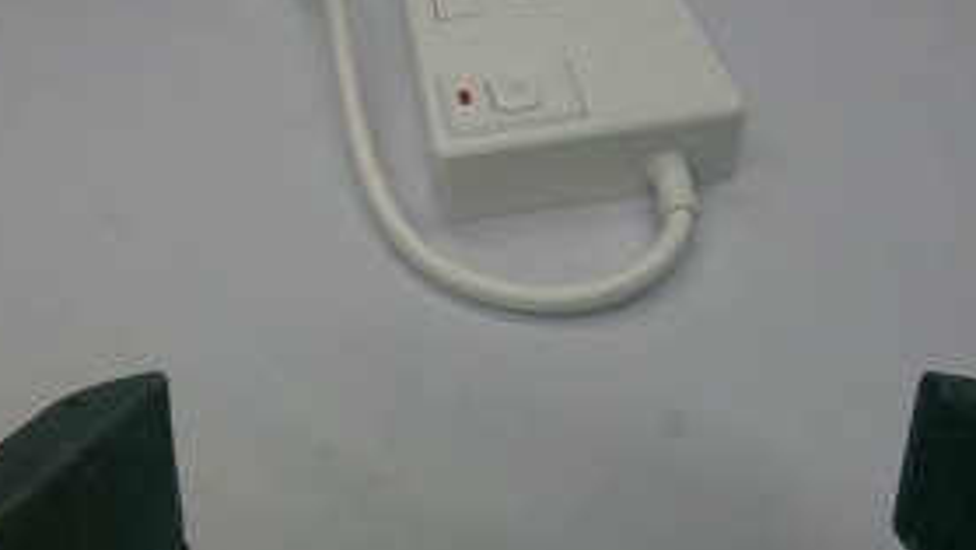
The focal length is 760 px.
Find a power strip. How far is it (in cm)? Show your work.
Location: (575, 82)
Endpoints: (419, 79), (702, 35)
Size in the image = sqrt((702 - 419)^2 + (79 - 35)^2) = 286 px
True size: about 8.4 cm
Depth = focal length * true size / size in the image = 760 * 8.4 / 286 = 22.3 cm
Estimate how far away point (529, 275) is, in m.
0.204
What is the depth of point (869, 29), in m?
0.259
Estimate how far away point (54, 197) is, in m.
0.236
